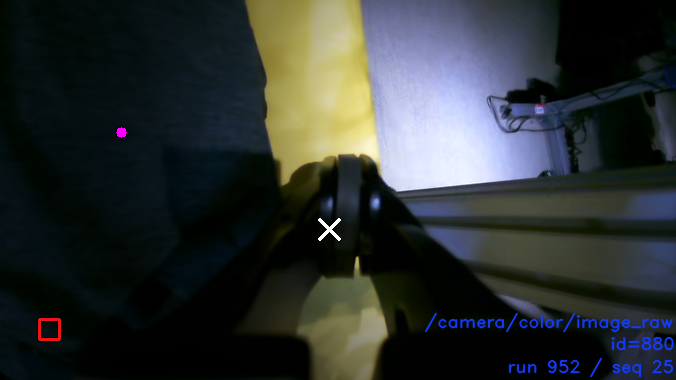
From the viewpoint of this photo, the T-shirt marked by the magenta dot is 0.09 meters away.
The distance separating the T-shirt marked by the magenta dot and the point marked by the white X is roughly 0.07 meters.
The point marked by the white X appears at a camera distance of 0.10 meters.
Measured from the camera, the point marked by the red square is 0.09 meters away.
